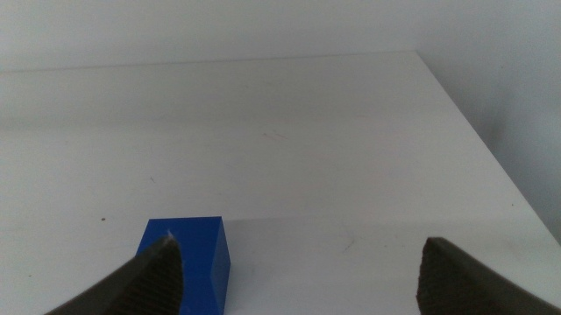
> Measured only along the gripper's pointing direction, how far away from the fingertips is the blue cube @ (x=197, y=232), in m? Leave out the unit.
0.135
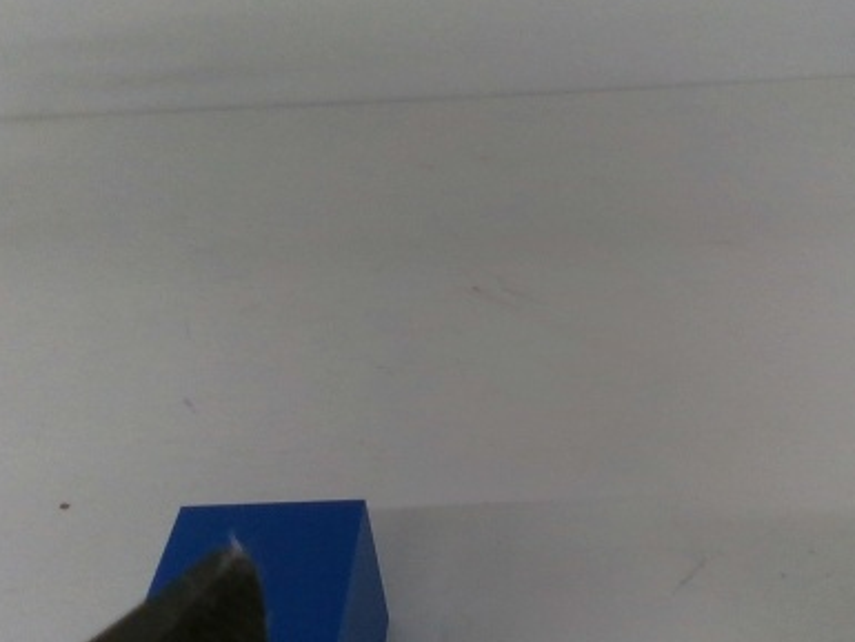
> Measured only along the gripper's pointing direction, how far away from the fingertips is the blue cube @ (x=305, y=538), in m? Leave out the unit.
0.134
